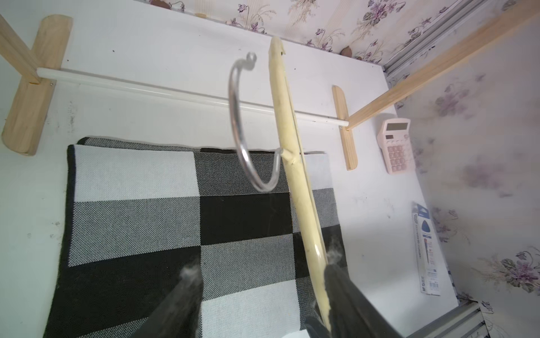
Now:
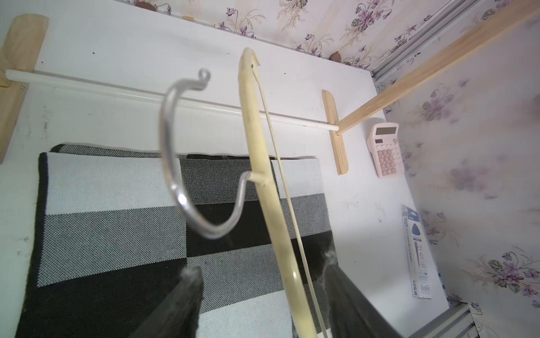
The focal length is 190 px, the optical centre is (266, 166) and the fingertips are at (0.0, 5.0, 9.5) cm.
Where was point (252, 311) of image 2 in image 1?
[262, 298]
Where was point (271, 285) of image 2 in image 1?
[280, 274]
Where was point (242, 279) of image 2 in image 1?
[252, 268]
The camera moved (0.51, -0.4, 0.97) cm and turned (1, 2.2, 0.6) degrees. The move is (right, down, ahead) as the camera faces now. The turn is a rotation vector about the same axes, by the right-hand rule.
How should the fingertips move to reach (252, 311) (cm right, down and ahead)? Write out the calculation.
In image 1: (262, 298)
Lens distortion: small
Without the rotation = (262, 298) rotated by (-1, -2.2, -0.6) degrees = (256, 303)
Shift in y = 303 − 311 = -8 px, too small to triangulate
Depth by eye ≈ 29.9 cm
Right of the camera ≈ -2.2 cm
Down from the camera ≈ 21.3 cm
From the fingertips = (right, down, depth) − fingertips = (-2.2, 21.3, 29.9) − (0.0, 5.0, 9.5) = (-2.2, 16.3, 20.4) cm
Between the fingers? no
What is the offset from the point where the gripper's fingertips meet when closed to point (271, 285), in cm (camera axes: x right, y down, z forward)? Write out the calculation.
In image 1: (280, 274)
Lens distortion: small
Without the rotation = (280, 274) rotated by (-1, -2.2, -0.6) degrees = (274, 278)
Shift in y = 278 − 285 = -7 px, too small to triangulate
Depth by eye ≈ 32.2 cm
Right of the camera ≈ 0.9 cm
Down from the camera ≈ 18.8 cm
From the fingertips = (right, down, depth) − fingertips = (0.9, 18.8, 32.2) − (0.0, 5.0, 9.5) = (0.9, 13.8, 22.7) cm
Between the fingers? no
